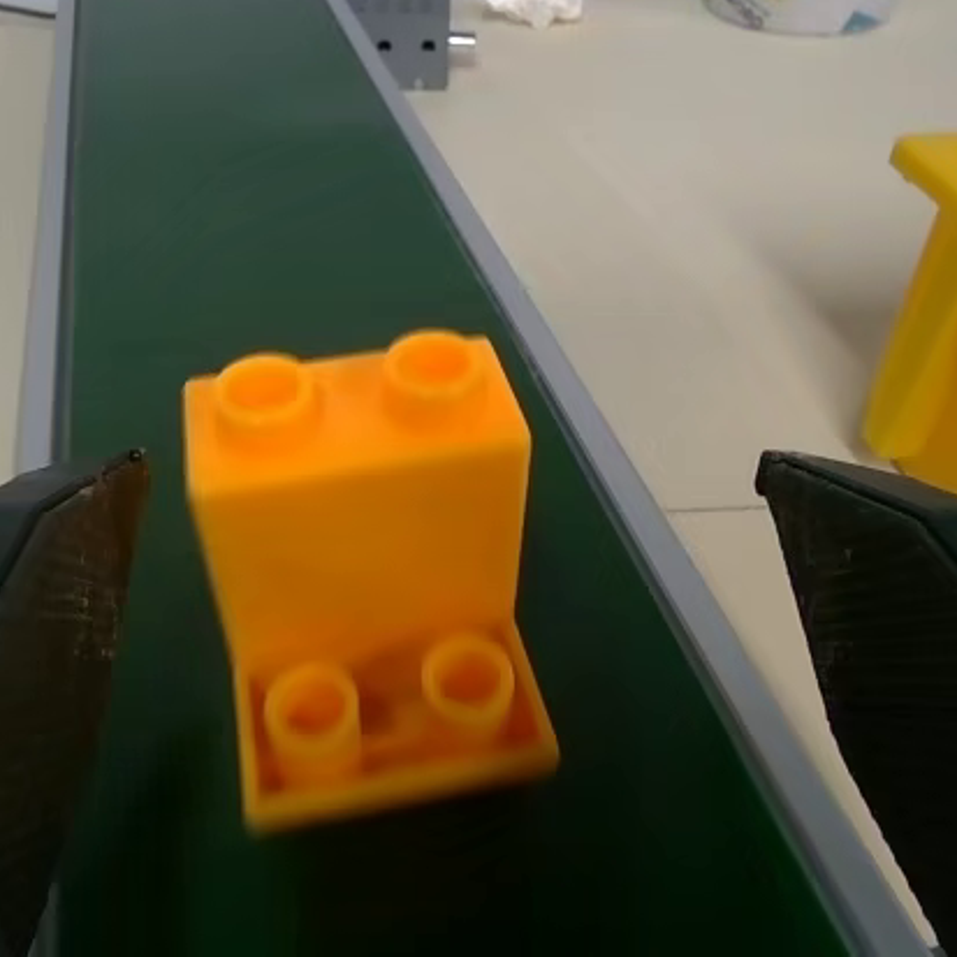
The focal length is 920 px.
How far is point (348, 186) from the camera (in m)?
0.204
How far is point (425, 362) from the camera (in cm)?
9.3
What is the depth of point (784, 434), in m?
0.244
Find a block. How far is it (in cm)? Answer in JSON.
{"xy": [362, 561], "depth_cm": 9.7}
